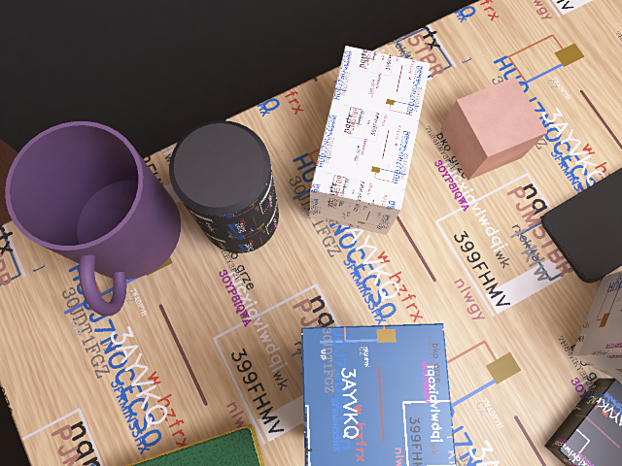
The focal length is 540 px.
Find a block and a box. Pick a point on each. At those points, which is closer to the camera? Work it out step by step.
Block: at (492, 128), depth ~ 43.1 cm
Box: at (376, 396), depth ~ 25.2 cm
Comparison: 25.2 < 43.1
Closer: box
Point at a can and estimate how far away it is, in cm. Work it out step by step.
Pixel: (226, 184)
Edges: (190, 214), (268, 157)
Size in pixels = sqrt((268 - 190)**2 + (214 - 157)**2) = 97 px
Actual size ~ 6.2 cm
Distance from the camera = focal length * actual size / size in pixels = 540 * 6.2 / 97 = 34.5 cm
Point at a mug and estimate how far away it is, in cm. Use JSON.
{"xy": [88, 201], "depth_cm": 46.5}
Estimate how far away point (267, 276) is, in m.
0.455
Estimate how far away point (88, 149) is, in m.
0.402
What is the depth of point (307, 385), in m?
0.253
